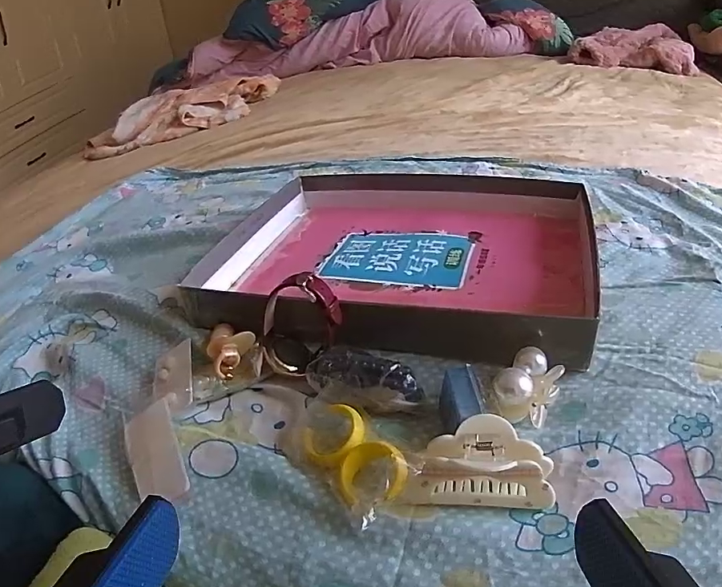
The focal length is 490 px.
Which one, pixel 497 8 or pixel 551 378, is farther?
pixel 497 8

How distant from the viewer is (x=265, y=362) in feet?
1.094

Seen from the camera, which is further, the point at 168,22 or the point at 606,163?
the point at 168,22

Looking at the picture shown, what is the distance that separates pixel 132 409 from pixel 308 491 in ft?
0.525

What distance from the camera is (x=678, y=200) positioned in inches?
18.58

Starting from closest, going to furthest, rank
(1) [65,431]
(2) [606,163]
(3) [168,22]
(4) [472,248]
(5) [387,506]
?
(5) [387,506]
(1) [65,431]
(4) [472,248]
(2) [606,163]
(3) [168,22]

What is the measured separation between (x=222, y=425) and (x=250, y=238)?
0.209 metres

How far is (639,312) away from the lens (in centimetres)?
32.0

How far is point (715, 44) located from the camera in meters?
1.233

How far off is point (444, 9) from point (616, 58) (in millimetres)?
572

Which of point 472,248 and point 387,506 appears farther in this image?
point 472,248

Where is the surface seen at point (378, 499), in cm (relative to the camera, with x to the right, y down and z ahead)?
(0.9, 10.3, 23.1)

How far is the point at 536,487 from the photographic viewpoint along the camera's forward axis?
0.216 meters

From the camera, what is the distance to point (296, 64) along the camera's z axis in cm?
155.2

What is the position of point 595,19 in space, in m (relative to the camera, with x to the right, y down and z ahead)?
(0.935, -1.170, 1.639)

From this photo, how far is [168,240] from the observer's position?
0.531m

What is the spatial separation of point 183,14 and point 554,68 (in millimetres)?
2364

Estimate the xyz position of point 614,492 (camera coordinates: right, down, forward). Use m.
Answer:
(0.132, 0.099, 0.216)

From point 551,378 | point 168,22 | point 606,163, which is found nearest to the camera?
point 551,378

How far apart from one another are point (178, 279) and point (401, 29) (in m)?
1.364

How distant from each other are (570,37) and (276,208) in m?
1.450

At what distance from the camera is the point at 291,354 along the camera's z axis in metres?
0.337

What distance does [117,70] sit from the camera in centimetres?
236.9
